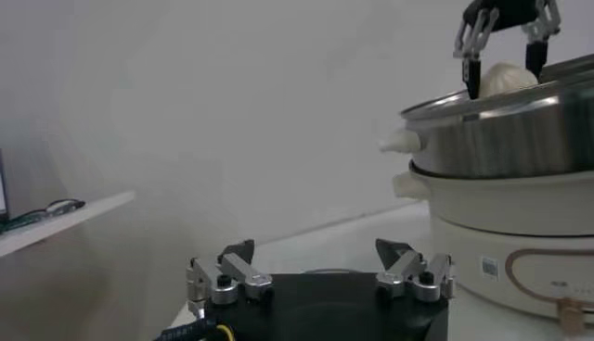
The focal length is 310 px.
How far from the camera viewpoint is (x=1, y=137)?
70.3 centimetres

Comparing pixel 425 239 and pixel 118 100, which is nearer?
pixel 425 239

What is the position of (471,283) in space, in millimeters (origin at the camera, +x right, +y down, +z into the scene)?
(187, 119, 329)

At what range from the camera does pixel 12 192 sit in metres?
0.727

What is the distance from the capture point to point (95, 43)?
2.144ft

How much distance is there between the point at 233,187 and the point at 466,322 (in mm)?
518

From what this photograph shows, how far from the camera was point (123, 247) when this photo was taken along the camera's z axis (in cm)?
73.8

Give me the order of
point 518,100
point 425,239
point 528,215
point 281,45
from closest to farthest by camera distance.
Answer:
point 518,100 < point 528,215 < point 425,239 < point 281,45

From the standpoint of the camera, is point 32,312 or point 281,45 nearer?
point 281,45

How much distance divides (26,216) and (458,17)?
2.947 ft

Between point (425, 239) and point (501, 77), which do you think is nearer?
point (501, 77)

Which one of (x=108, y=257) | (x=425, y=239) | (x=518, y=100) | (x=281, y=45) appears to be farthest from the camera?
(x=108, y=257)

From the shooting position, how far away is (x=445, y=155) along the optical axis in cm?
31.0

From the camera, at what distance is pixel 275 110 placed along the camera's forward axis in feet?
2.167

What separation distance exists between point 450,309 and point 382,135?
397 mm

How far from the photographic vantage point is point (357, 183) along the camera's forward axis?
2.236ft

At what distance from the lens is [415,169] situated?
0.375m

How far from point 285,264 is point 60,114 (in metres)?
0.612

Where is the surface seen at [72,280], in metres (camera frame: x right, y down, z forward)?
(-0.573, 0.270, 0.761)

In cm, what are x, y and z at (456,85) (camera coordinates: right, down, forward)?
(32.5, -18.3, 63.0)

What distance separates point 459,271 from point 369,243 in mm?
223

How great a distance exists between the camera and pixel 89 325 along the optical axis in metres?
0.783

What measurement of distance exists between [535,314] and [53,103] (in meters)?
0.928
